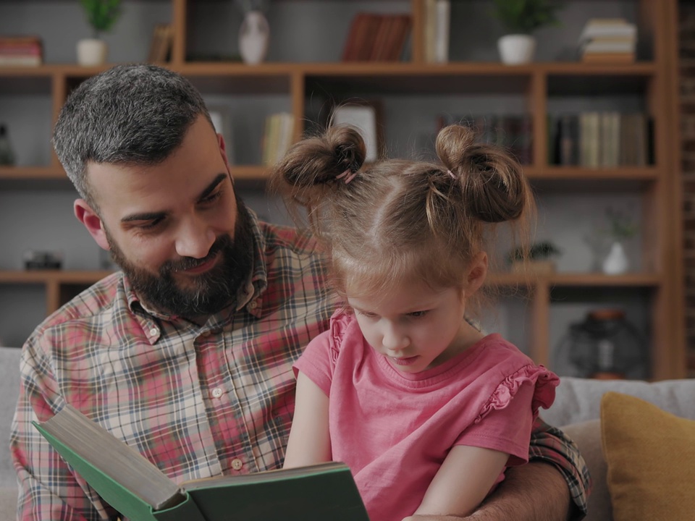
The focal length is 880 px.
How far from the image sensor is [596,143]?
12.3 ft

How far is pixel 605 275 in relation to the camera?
144 inches

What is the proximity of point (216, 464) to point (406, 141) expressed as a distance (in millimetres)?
2663

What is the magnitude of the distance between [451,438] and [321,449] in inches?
7.6

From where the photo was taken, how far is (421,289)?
1077mm

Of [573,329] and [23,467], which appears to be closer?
[23,467]

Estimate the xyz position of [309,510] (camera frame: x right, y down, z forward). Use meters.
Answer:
(-0.04, 0.25, 0.88)

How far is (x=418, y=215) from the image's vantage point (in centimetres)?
111

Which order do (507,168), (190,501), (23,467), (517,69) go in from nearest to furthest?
(190,501)
(507,168)
(23,467)
(517,69)

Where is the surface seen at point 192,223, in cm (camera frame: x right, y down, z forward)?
(-25, -6, 140)

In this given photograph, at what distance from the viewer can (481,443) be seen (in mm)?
1104

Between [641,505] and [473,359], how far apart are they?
458mm

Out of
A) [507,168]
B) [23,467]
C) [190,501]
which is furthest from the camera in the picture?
[23,467]

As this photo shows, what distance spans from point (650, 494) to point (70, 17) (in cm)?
346

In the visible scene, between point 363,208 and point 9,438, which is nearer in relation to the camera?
point 363,208

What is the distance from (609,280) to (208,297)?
2556 millimetres

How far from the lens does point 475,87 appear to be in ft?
12.8

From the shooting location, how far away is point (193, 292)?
1441mm

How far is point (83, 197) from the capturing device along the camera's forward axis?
5.05ft

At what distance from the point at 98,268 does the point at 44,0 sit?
1.25 metres

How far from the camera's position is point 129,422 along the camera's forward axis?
144 cm

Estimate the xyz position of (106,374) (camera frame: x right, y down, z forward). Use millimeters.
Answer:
(-403, 191, 1467)

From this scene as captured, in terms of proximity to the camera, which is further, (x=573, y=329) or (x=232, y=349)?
(x=573, y=329)
